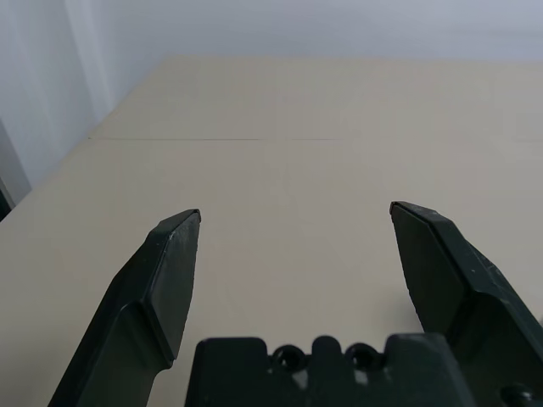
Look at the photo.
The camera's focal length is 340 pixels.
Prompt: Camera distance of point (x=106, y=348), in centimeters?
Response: 6.8 cm

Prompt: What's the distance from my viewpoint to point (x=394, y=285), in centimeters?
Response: 26.4 cm

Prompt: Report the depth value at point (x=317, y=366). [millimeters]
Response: 59 mm

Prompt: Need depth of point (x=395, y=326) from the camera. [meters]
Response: 0.230 m

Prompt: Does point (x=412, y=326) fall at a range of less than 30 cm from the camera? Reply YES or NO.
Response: YES

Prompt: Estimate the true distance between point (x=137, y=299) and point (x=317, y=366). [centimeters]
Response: 4.4 cm

